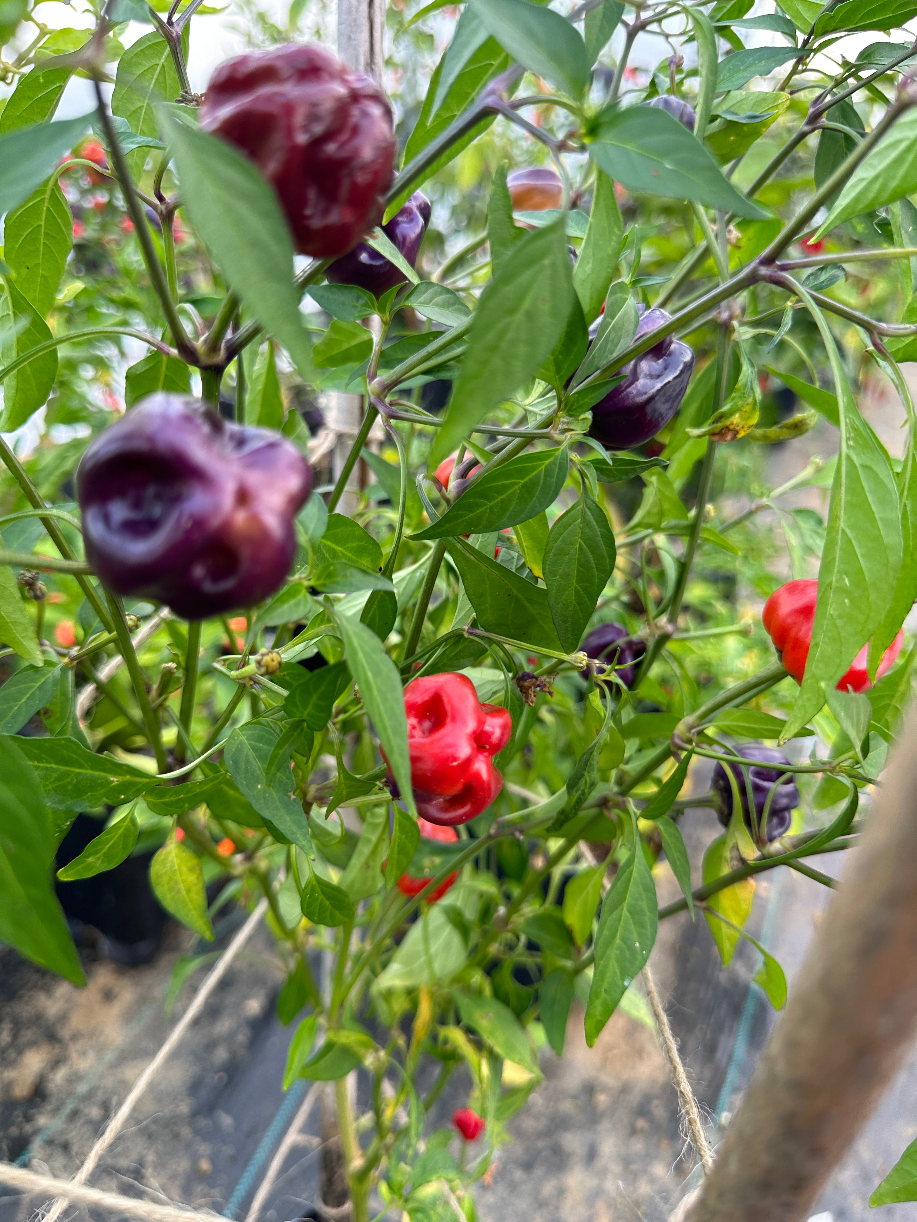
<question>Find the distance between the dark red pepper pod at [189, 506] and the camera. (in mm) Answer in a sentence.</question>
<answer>The estimated depth of the dark red pepper pod at [189, 506] from the camera is 141 mm.</answer>
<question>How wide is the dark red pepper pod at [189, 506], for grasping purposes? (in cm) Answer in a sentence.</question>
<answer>The dark red pepper pod at [189, 506] is approximately 3.4 cm in width.</answer>
